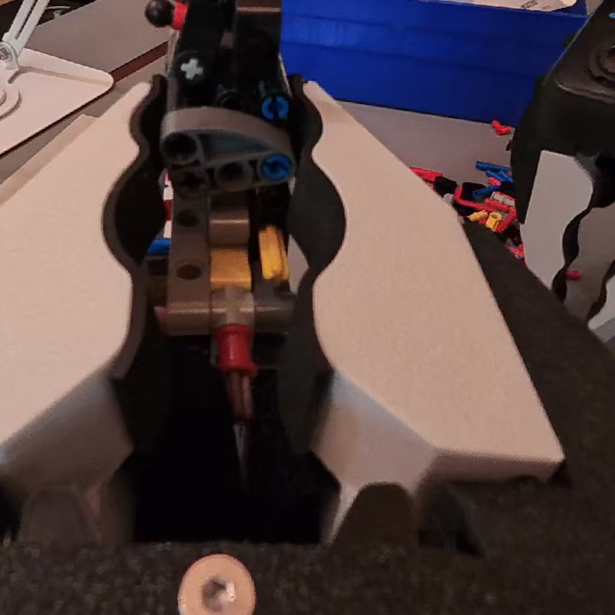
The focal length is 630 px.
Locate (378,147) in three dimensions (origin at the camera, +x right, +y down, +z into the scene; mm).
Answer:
(12, -29, 110)

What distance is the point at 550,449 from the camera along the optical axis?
7.3 cm

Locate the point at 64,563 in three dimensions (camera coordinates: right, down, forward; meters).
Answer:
(-0.020, 0.020, 0.056)

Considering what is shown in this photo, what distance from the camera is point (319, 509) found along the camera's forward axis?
13.5 cm

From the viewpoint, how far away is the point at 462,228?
0.098 m

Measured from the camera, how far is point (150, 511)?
0.620 feet

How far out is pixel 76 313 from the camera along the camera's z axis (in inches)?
3.10

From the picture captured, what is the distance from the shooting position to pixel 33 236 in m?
0.087

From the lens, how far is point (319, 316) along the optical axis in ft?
0.271

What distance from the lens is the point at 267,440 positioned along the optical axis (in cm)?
12.4

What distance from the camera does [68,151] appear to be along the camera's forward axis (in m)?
0.102
